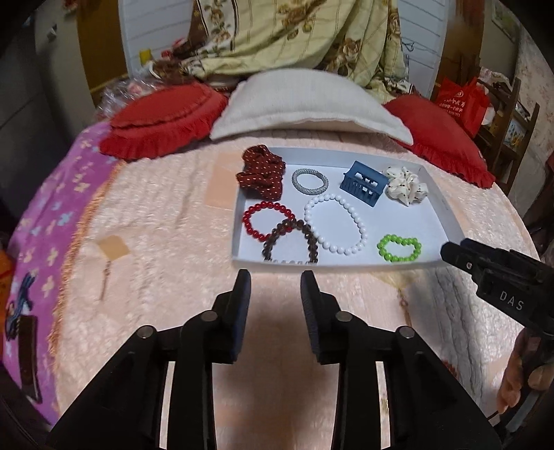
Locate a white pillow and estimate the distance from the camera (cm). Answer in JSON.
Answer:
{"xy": [308, 104], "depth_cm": 36.3}

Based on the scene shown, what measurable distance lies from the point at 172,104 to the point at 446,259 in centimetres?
53.5

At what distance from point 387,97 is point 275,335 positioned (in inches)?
41.04

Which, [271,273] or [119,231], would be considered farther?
[119,231]

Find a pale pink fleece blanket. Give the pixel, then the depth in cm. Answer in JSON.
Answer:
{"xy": [156, 225], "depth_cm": 27.2}

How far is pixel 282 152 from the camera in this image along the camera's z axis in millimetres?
341

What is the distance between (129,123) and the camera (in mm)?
347

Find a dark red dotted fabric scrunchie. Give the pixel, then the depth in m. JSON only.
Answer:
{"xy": [261, 173], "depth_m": 0.279}

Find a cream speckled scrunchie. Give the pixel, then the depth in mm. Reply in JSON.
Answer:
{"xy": [407, 185], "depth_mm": 292}

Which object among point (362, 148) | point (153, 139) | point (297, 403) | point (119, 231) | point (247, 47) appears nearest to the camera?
point (297, 403)

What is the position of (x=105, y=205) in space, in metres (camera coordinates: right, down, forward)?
(-0.306, -0.039, 0.299)

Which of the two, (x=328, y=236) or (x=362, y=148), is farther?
(x=362, y=148)

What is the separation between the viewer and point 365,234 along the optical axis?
0.264 m

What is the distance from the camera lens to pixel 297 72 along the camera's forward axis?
16.22 inches

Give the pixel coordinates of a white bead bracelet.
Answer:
[336, 223]

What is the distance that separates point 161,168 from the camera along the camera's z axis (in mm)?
352

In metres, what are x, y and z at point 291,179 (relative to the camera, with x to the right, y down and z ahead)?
(0.027, -0.076, 0.332)

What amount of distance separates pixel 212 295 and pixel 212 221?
104 mm

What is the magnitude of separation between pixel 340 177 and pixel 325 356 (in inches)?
12.30

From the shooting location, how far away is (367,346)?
2.36 inches

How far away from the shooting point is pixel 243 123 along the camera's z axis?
0.381m

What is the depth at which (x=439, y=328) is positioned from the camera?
7.16 inches

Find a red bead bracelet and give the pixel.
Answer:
[267, 222]
